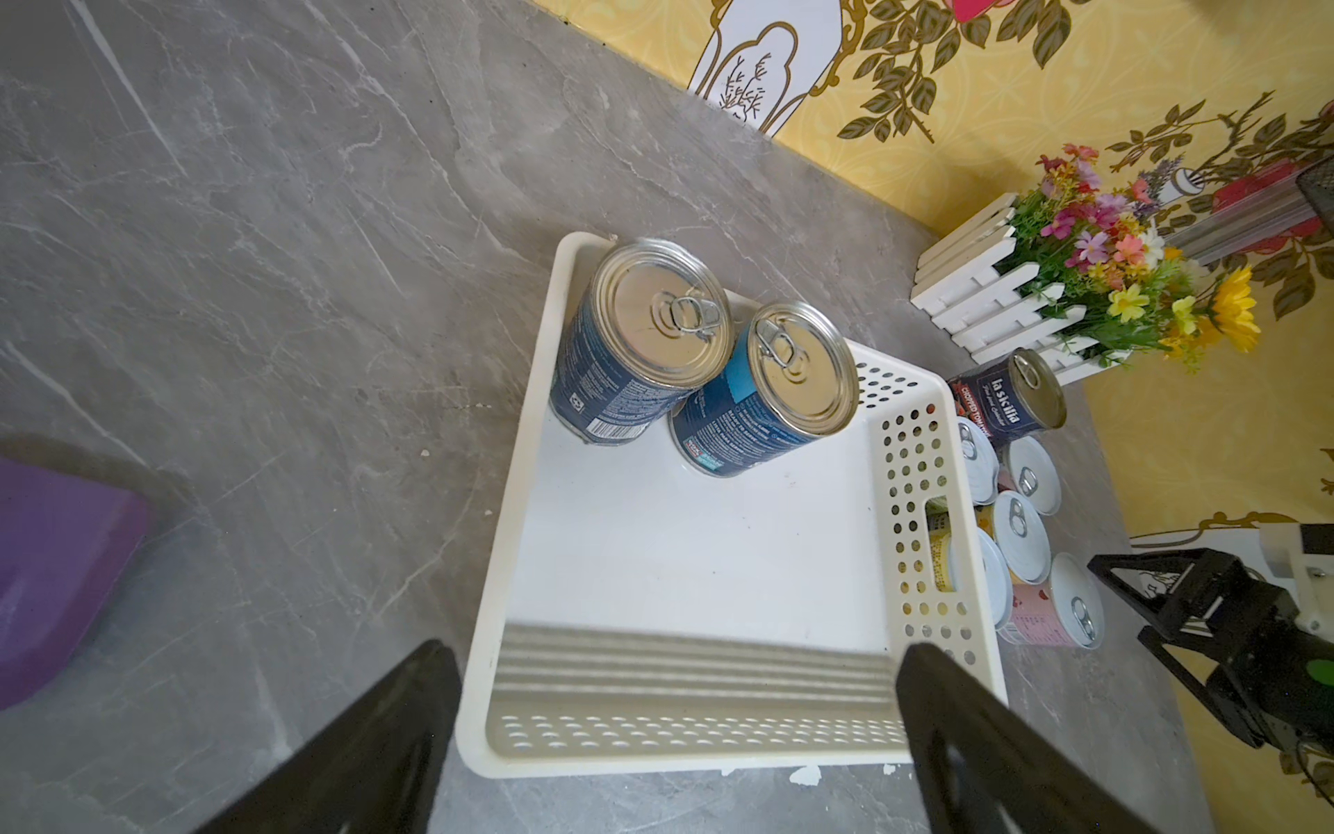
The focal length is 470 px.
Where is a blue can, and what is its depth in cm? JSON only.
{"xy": [780, 401], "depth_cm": 27.2}
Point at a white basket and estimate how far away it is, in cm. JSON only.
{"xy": [701, 618], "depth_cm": 32.2}
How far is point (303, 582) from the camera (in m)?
0.238
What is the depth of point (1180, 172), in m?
0.592
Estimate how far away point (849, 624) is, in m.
0.374
